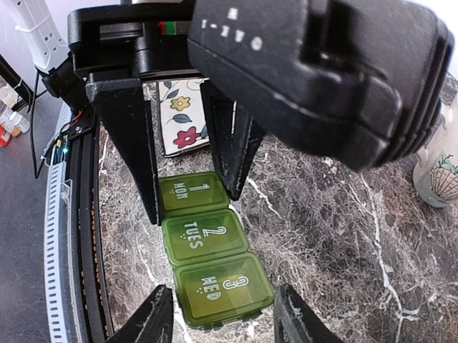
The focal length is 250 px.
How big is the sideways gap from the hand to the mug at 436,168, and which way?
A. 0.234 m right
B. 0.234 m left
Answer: A.
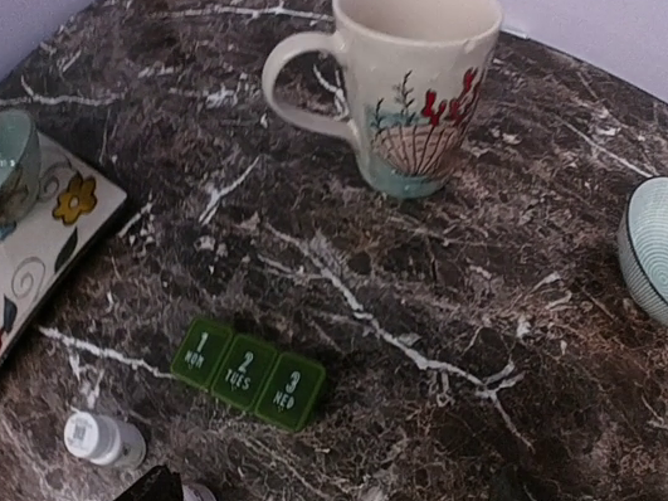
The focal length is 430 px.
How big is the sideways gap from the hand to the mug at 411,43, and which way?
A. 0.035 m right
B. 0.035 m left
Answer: A.
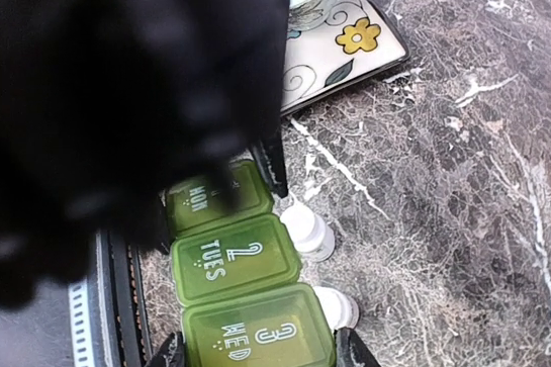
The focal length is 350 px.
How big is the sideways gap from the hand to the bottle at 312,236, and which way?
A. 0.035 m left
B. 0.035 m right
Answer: B.
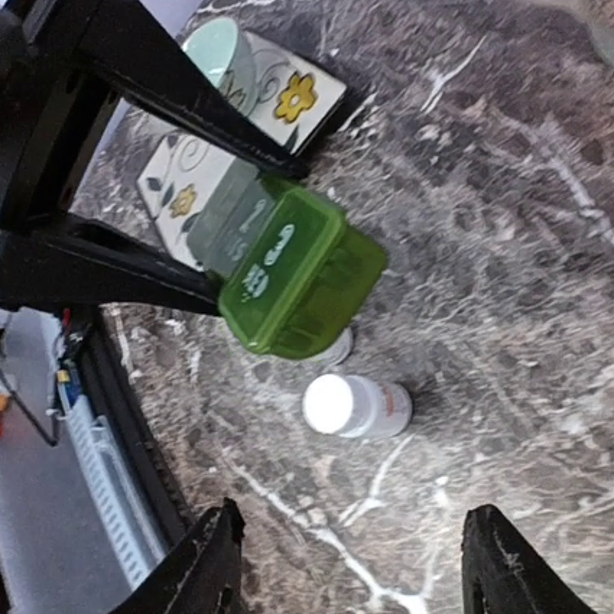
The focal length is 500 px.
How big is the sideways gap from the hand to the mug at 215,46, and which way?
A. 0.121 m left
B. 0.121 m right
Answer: A.
